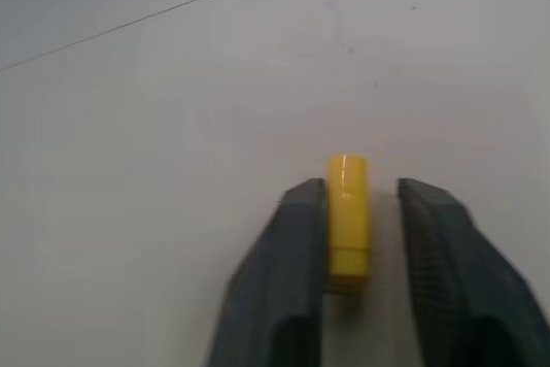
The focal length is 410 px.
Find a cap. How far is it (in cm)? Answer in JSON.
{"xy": [346, 222], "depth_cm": 8.8}
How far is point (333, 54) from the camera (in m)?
0.148
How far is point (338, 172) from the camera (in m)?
0.096
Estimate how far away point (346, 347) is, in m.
0.089
